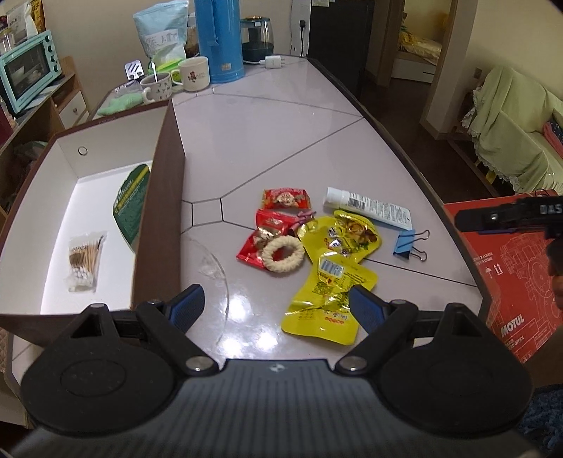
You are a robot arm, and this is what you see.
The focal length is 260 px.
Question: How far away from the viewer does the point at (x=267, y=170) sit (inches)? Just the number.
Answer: 16.9

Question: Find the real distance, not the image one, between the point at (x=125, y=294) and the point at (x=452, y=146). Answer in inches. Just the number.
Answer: 95.0

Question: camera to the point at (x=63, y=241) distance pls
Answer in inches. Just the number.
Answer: 12.9

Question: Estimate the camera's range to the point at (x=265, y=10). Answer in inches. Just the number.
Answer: 38.8

